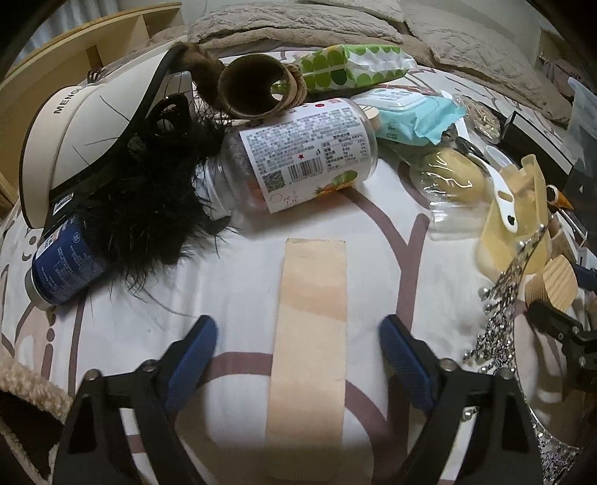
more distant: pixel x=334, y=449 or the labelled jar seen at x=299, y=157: the labelled jar seen at x=299, y=157
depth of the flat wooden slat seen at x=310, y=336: 4 inches
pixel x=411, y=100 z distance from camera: 6 inches
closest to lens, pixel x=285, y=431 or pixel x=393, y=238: pixel x=285, y=431
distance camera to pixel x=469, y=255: 5 inches
